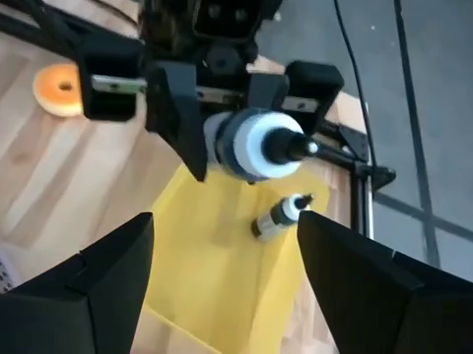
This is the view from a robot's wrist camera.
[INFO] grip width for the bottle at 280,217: 30 mm
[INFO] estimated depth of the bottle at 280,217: 381 mm
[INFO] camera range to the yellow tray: 404 mm
